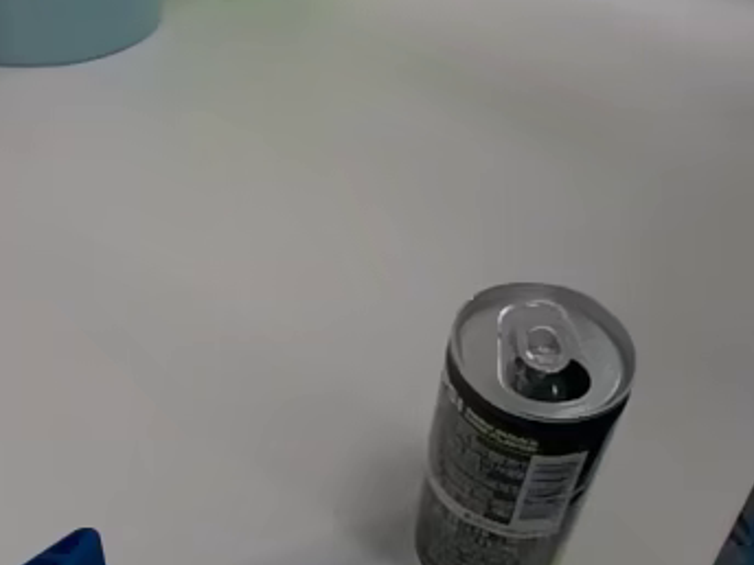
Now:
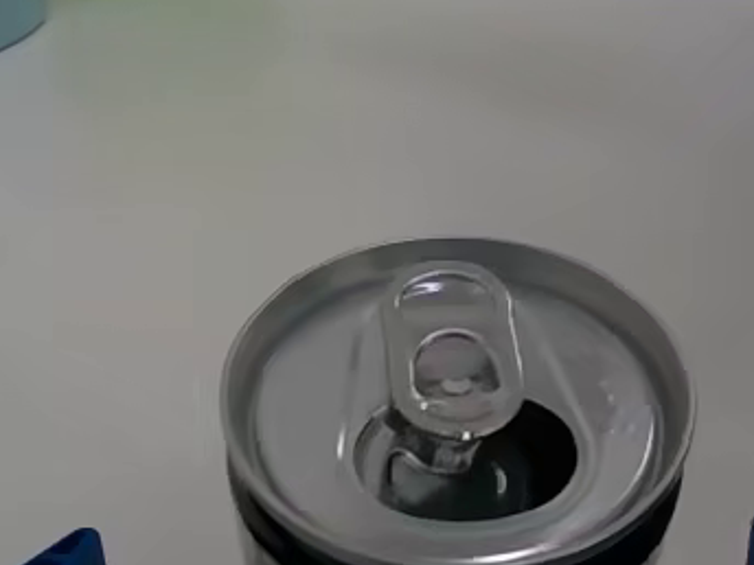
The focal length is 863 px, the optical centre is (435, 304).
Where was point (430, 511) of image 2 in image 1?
[529, 396]
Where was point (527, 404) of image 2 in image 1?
[571, 360]
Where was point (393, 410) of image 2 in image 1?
[518, 357]
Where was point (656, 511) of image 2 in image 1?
[619, 405]
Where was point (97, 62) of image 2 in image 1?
[212, 62]
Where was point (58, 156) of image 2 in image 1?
[200, 145]
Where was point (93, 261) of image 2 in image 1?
[244, 232]
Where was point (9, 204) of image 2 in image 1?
[174, 181]
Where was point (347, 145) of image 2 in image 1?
[410, 157]
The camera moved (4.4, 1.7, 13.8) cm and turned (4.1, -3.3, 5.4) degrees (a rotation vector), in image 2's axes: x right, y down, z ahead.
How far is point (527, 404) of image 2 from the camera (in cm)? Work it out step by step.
Match in image 1: (571, 360)
Lens distortion: small
Without the rotation = (571, 360) rotated by (-4.1, 3.3, -5.4) degrees = (631, 408)
Parallax in x = 631 - 527 = 104 px
Pixels from centre = 631 - 435 = 196 px
Depth = (focal length · move right - pixels from centre · move ahead) / parallax = (863 · 4.4 - 196 · 13.8) / 104 = (3797.2 - 2704.8) / 104 = 1092.4 / 104 = 10.5 cm
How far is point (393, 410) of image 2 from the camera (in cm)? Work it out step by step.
Match in image 1: (518, 357)
Lens distortion: small
Without the rotation = (518, 357) rotated by (-4.1, 3.3, -5.4) degrees = (577, 409)
Parallax in x = 577 - 393 = 184 px
Pixels from centre = 577 - 435 = 142 px
Depth = (focal length · move right - pixels from centre · move ahead) / parallax = (863 · 4.4 - 142 · 13.8) / 184 = (3797.2 - 1959.6) / 184 = 1837.6 / 184 = 10.0 cm
